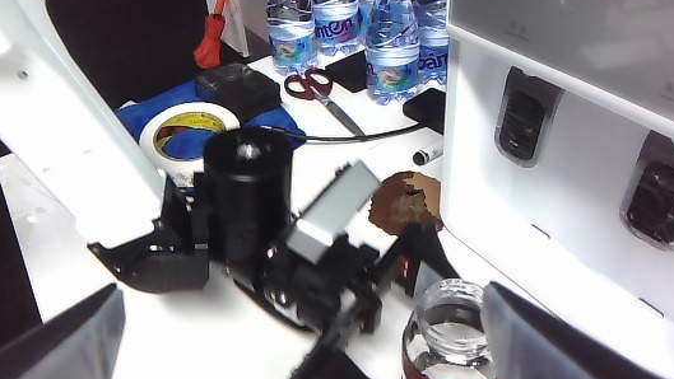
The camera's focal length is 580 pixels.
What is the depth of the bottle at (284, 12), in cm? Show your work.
Real size: about 6.2 cm
Endpoints: (266, 15), (311, 10)
Size in the image = sqrt((311 - 266)^2 + (15 - 10)^2) = 45 px
Distance = focal length * real size / size in the image = 580 * 6.2 / 45 = 79.9 cm
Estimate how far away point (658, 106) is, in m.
0.31
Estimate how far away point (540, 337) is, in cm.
8.9
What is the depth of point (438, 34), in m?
0.75
